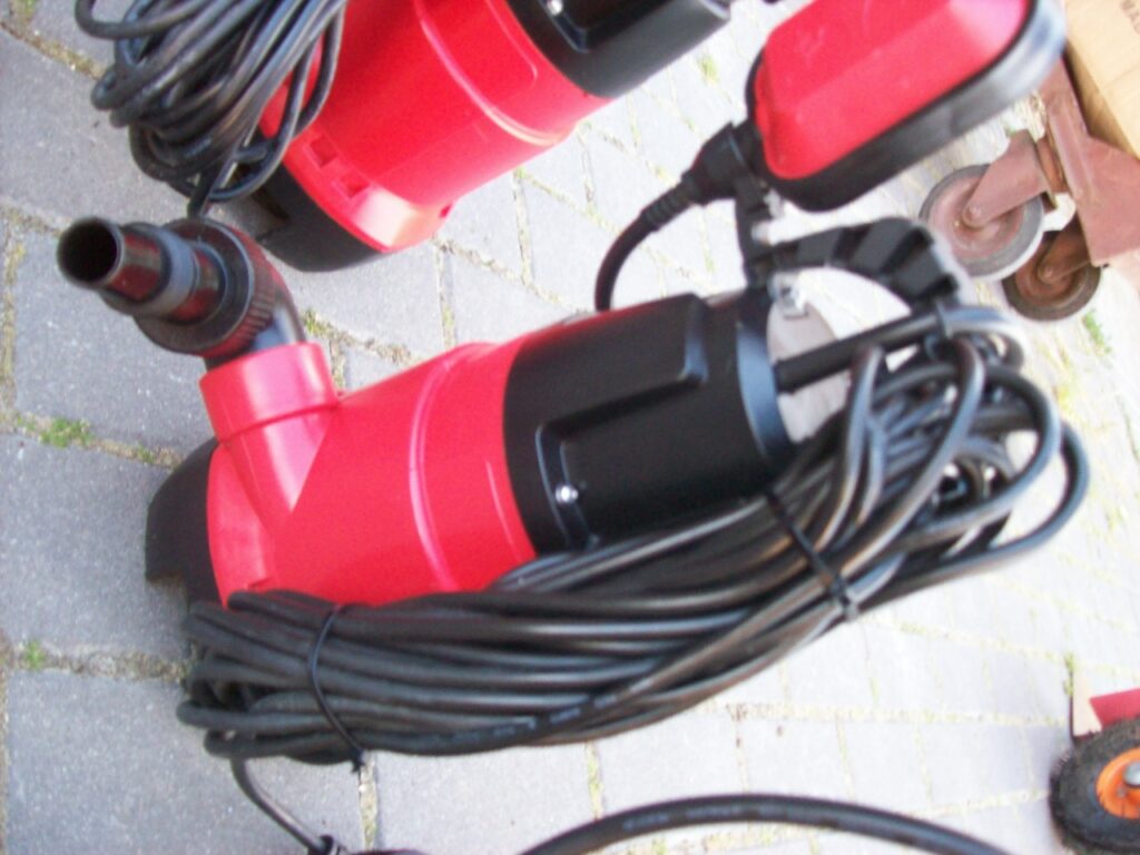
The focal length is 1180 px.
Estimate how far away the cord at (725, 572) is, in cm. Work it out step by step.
Edge pixels: (213, 749), (1055, 407)
Actual span ≈ 36.7 cm
Span in pixels = √((1055 − 213)² + (749 − 407)²) = 909 px
Distance from the camera = focal length × actual span ÷ span in pixels = 1180 × 36.7 ÷ 909 = 47.6 cm
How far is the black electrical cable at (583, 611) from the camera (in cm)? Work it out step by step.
Edge pixels: (204, 749), (1053, 404)
Actual span ≈ 37.0 cm
Span in pixels = √((1053 − 204)² + (749 − 404)²) = 916 px
Distance from the camera = focal length × actual span ÷ span in pixels = 1180 × 37.0 ÷ 916 = 47.7 cm
